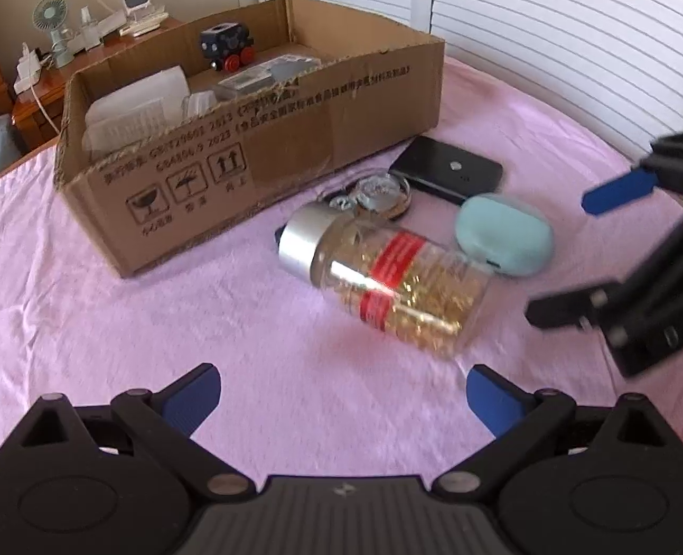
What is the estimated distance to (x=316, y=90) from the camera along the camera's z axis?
0.196 meters

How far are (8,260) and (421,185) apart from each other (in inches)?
12.34

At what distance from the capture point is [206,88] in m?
0.329

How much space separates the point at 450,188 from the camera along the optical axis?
0.757 ft

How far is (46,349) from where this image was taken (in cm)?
18.0

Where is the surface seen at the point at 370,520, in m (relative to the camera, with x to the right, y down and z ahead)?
(0.004, 0.037, 0.051)

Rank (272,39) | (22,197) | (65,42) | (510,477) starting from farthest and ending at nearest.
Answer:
(65,42) → (272,39) → (22,197) → (510,477)

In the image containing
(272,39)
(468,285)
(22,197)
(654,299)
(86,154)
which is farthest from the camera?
(272,39)

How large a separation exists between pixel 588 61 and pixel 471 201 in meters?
0.397

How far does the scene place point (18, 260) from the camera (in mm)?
224

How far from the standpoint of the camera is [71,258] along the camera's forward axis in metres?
0.223

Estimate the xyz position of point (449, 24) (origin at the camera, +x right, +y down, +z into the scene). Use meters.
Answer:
(0.181, -0.423, 0.543)

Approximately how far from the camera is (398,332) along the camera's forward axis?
6.34 inches

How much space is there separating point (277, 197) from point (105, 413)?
17.4cm

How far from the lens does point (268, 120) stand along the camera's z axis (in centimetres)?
19.4

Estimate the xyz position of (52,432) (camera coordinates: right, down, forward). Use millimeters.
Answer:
(-70, 37, 70)

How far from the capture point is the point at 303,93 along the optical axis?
0.194 meters

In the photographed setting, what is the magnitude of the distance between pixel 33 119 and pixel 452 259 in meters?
0.901

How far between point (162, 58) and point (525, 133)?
13.79 inches

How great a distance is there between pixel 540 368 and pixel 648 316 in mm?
73

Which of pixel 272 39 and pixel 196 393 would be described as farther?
pixel 272 39

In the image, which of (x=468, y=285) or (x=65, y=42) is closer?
(x=468, y=285)

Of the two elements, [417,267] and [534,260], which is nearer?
[417,267]
